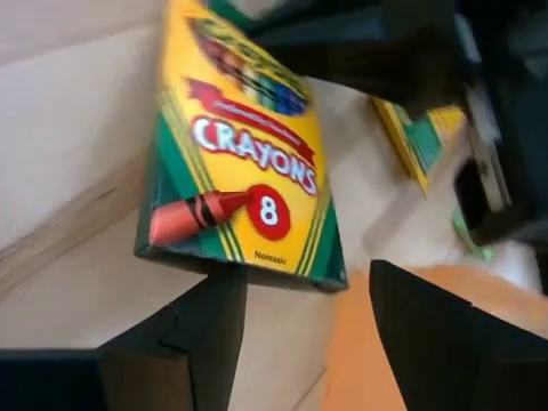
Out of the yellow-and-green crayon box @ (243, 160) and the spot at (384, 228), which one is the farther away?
spot at (384, 228)
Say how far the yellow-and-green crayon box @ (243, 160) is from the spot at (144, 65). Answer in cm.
5.4
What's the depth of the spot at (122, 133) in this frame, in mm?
126
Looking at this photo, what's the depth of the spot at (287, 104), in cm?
13.7
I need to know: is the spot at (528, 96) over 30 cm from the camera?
no
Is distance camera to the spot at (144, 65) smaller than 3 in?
no
